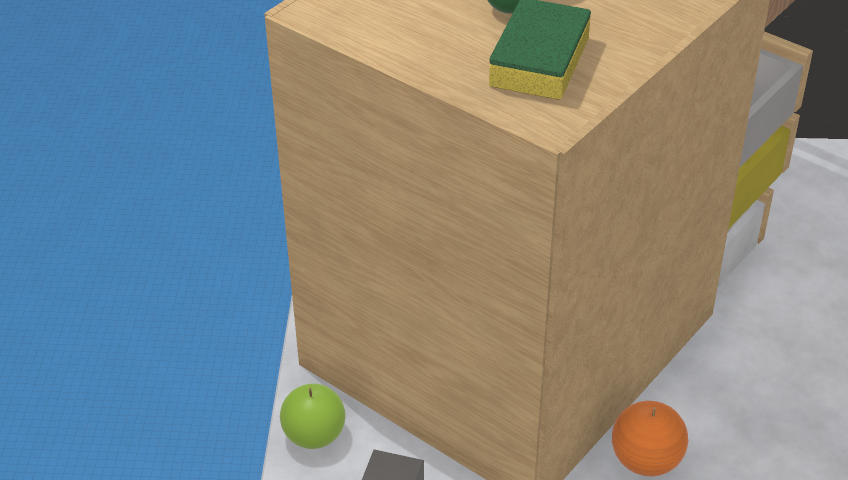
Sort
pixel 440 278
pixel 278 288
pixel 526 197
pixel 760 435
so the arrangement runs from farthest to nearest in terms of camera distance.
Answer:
pixel 278 288
pixel 760 435
pixel 440 278
pixel 526 197

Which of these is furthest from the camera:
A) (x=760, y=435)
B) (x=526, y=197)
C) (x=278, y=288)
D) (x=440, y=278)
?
(x=278, y=288)

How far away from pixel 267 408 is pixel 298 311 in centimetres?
89.4

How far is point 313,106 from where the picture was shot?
120.3 cm

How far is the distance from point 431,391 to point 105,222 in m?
1.406

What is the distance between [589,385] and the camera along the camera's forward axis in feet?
4.259

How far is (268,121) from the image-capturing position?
9.229 feet

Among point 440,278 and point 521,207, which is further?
point 440,278

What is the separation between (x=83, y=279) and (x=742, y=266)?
1317mm

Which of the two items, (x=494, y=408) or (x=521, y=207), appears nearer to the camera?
(x=521, y=207)

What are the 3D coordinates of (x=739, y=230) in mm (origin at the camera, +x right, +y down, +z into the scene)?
(331, -10, 1507)

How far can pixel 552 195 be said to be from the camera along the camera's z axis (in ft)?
3.515

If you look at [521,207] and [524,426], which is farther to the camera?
[524,426]

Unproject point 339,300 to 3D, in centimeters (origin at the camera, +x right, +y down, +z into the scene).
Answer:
(-7.9, 5.7, 134.5)

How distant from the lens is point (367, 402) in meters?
1.416

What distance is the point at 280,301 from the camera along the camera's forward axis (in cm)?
244.4

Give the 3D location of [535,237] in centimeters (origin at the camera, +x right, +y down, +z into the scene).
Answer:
(8.6, -0.2, 111.1)

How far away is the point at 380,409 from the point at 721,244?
377 millimetres

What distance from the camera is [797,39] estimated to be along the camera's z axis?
187.8cm

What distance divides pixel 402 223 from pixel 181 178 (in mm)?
1540

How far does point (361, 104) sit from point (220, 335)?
1288 millimetres

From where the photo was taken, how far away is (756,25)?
1.248 meters

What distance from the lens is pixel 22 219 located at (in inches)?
102.56
